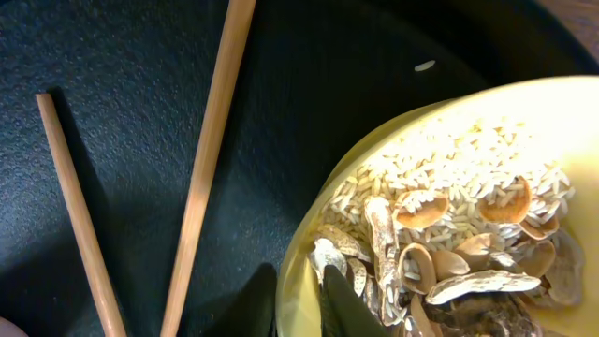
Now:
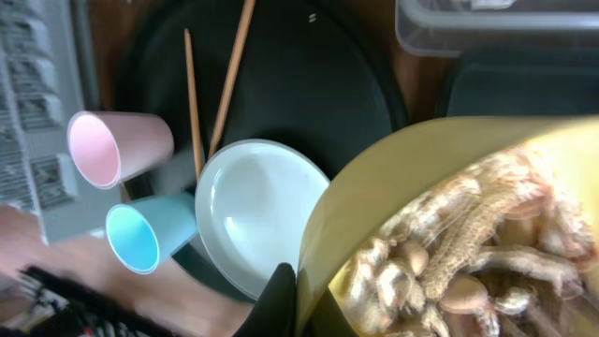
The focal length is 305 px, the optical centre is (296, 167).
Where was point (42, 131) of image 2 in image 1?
out of view
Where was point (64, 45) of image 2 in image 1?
out of view
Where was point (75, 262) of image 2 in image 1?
out of view
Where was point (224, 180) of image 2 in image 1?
out of view
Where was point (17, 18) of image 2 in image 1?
out of view
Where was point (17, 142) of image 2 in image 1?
out of view
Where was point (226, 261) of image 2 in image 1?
out of view
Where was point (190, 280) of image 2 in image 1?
out of view
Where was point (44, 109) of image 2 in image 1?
out of view
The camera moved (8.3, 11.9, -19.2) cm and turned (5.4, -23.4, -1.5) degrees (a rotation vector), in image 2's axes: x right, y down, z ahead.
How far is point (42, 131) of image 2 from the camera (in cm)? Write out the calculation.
In image 1: out of view, so can't triangulate
Depth ≈ 34.6 cm
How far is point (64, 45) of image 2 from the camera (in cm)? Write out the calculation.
In image 1: out of view, so can't triangulate
Depth ≈ 34.8 cm
